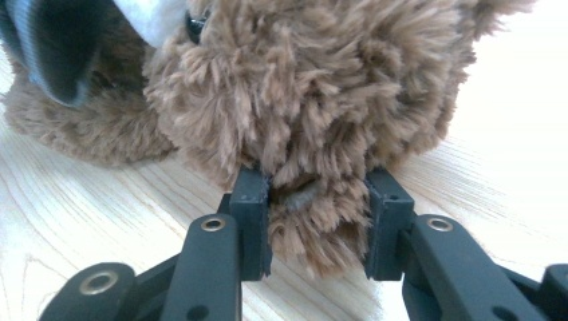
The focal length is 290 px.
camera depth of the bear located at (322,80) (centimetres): 6.7
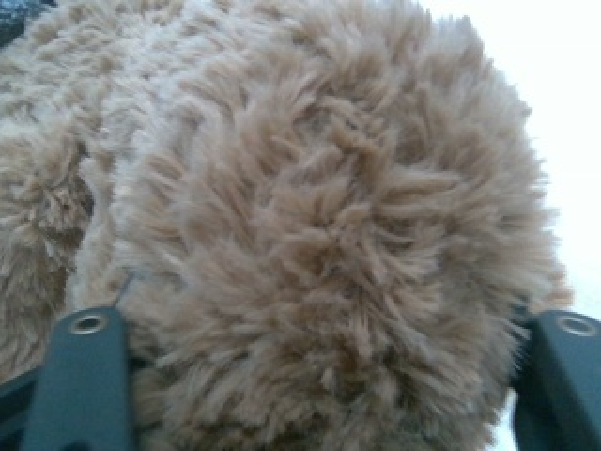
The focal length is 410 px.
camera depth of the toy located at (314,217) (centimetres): 7.0
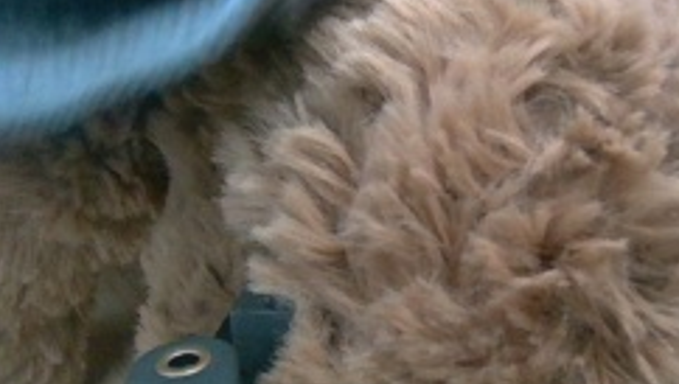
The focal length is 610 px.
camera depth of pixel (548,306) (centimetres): 6.1
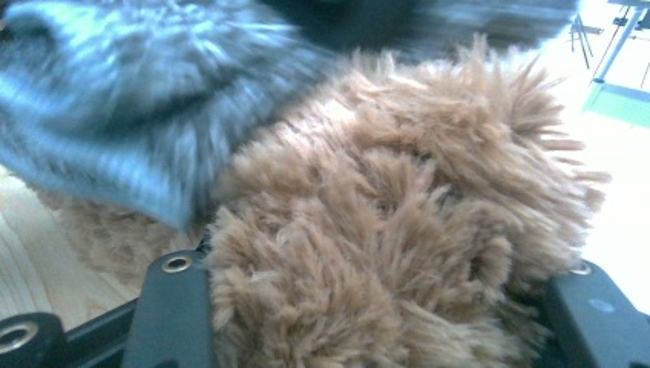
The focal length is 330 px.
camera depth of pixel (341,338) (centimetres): 6.2
